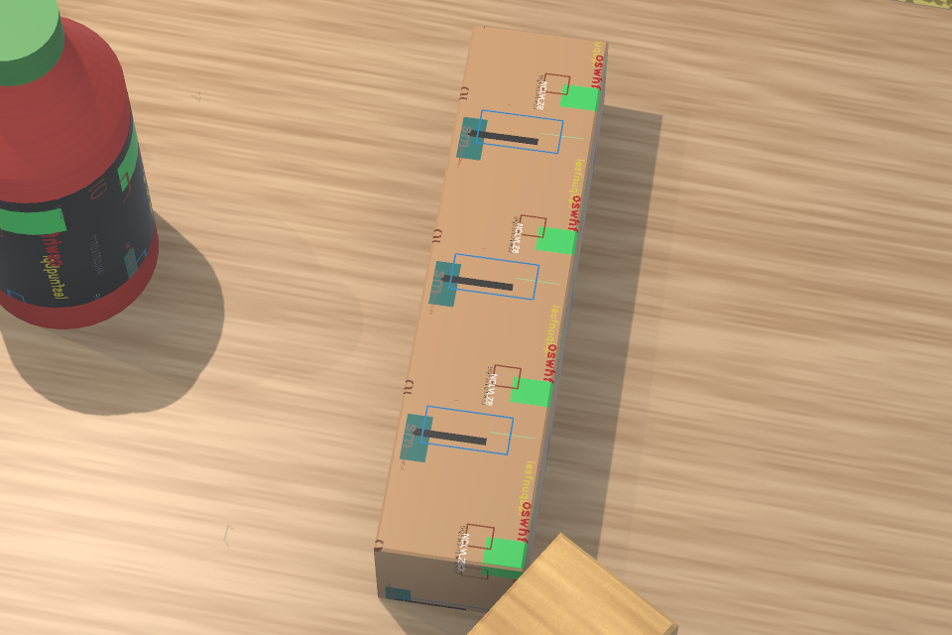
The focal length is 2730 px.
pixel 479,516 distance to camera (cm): 80.6
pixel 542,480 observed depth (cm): 84.8
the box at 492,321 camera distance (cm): 83.6
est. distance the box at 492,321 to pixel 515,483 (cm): 5.5
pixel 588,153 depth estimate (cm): 86.5
